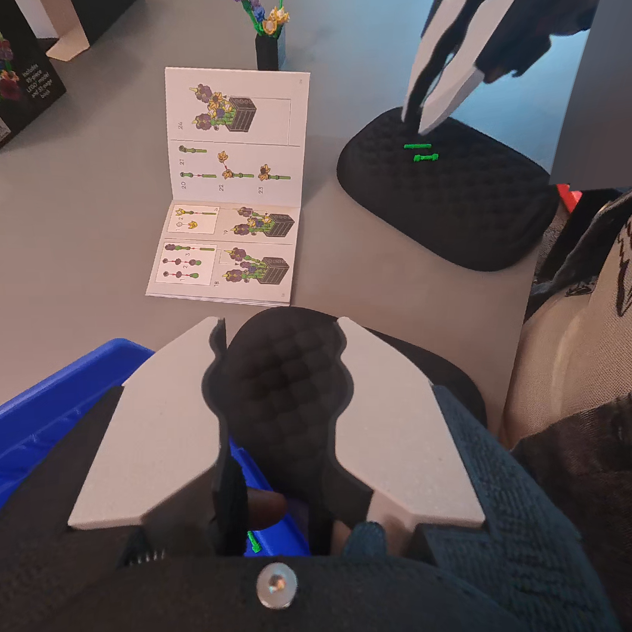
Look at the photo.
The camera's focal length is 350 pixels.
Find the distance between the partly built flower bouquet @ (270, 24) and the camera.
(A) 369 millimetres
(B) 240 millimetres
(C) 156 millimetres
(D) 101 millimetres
A
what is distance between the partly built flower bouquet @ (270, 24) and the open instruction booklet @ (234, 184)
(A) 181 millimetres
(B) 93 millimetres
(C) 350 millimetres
A
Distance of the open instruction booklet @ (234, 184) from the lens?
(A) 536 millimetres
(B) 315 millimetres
B
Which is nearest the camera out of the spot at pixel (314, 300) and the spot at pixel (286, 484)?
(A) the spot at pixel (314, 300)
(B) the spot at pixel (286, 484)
B
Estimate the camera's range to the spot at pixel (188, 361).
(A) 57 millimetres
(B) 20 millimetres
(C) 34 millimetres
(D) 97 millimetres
D
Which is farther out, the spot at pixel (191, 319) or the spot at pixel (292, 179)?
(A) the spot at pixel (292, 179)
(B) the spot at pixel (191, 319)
A
